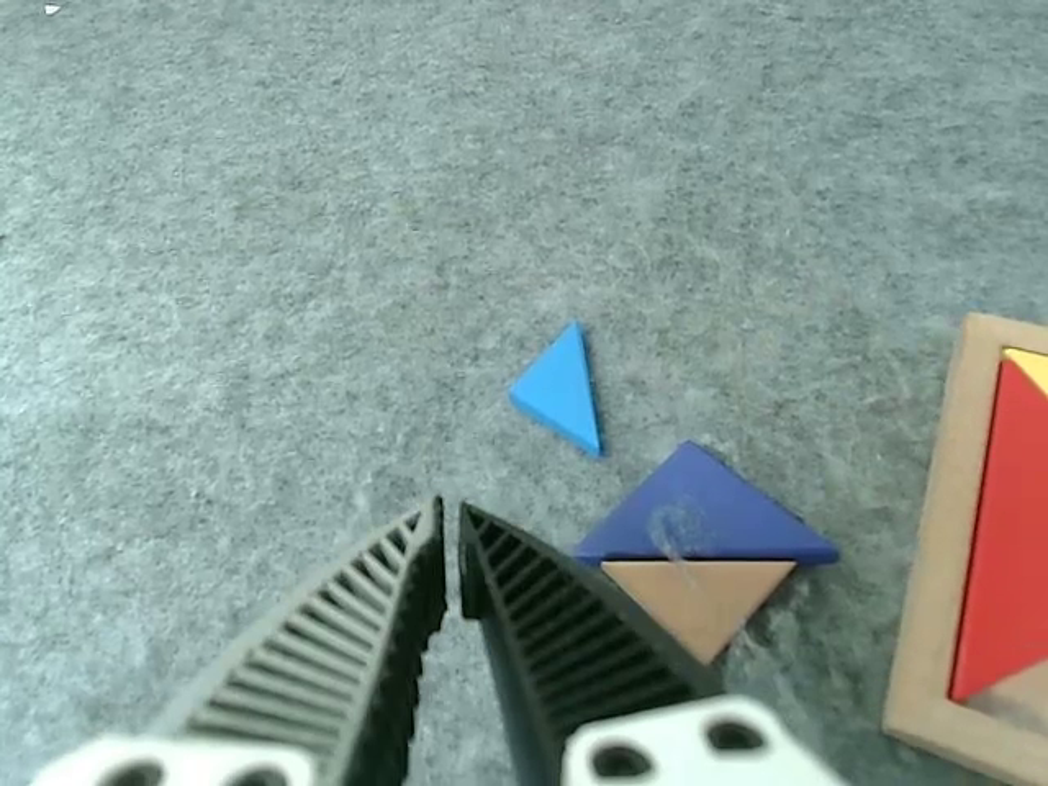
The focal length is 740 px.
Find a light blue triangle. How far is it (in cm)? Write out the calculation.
Pixel: (560, 395)
Edges: (512, 401), (593, 387)
Size in the image = √((593 − 512)² + (401 − 387)²) = 82 px
True size ≈ 2.5 cm
Distance = focal length × true size ÷ size in the image = 740 × 2.5 ÷ 82 = 22.6 cm
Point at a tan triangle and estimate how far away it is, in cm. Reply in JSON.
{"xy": [703, 598], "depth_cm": 17.7}
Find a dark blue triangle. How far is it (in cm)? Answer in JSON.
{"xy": [704, 516], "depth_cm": 18.8}
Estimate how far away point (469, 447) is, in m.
0.216
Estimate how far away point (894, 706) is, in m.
0.162
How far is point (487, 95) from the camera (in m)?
0.309
